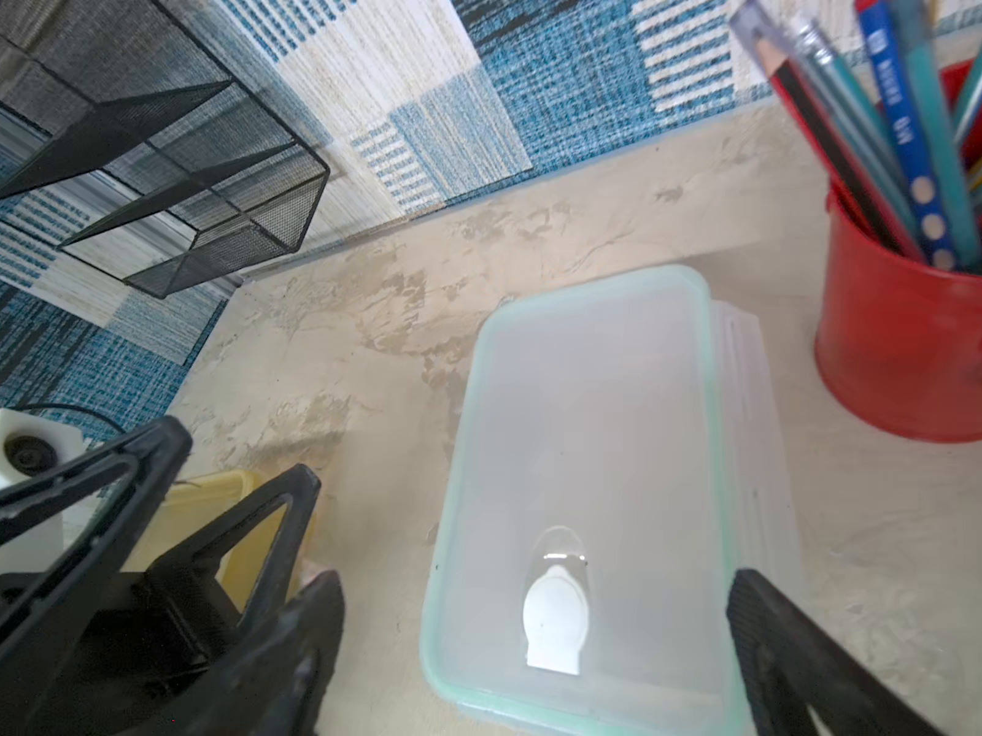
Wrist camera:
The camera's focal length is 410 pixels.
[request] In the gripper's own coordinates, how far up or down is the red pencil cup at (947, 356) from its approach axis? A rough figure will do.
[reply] Up: 25 mm
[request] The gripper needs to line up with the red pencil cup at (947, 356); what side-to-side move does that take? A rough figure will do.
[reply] Right: 142 mm
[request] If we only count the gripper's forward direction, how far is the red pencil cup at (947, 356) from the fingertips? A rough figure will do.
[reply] 69 mm
